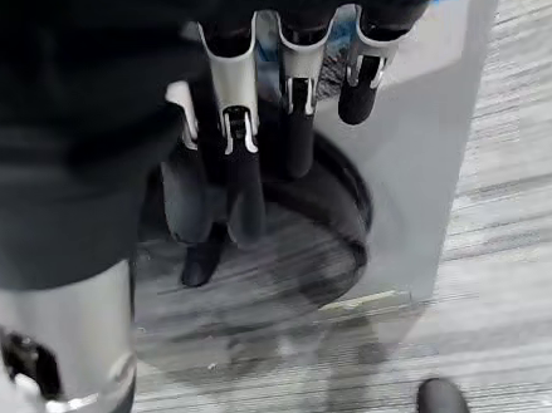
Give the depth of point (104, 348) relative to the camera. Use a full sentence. Looking through the camera, point (104, 348) is about 8.1 cm away.
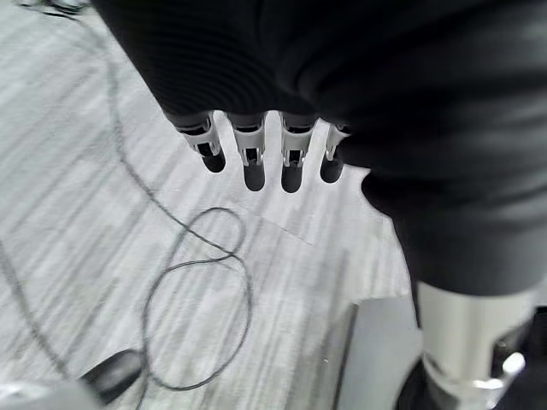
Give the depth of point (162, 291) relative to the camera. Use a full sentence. Looking through the camera, point (162, 291) is about 55.3 cm away.
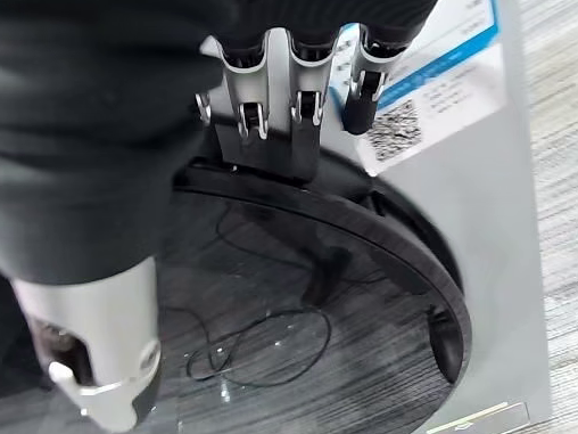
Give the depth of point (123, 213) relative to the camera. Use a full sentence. Looking through the camera, point (123, 213) is about 6.4 cm away.
